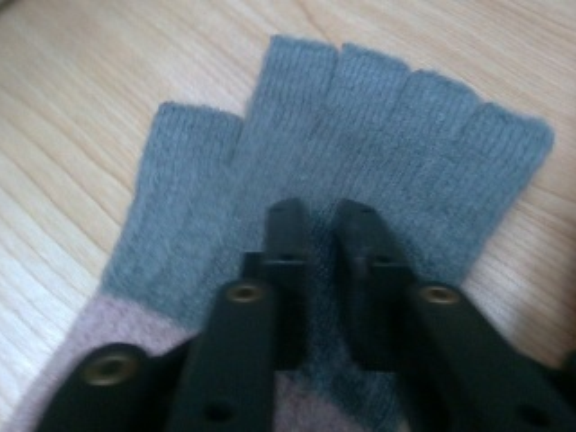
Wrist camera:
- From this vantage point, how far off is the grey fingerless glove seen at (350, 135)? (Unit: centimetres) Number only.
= 10.6
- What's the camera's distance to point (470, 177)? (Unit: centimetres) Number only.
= 9.9
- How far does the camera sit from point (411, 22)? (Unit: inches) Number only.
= 5.8
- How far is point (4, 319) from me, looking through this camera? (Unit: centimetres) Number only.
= 11.1
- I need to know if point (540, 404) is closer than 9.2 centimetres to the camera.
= Yes.
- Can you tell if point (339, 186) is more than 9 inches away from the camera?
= No.
